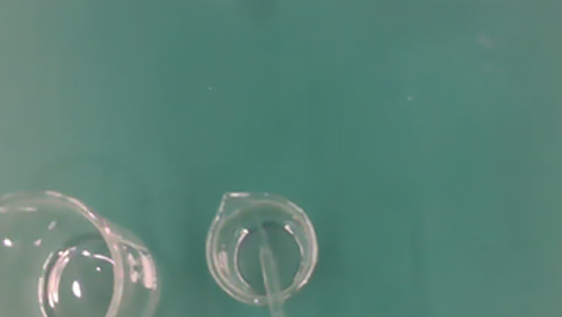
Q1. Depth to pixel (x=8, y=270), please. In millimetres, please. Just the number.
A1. 499

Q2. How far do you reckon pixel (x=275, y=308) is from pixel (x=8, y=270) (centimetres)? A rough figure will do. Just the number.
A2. 19

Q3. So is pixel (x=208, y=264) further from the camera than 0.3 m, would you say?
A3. yes

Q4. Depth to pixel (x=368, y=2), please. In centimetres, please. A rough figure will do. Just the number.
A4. 51

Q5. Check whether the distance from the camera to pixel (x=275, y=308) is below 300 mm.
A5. no

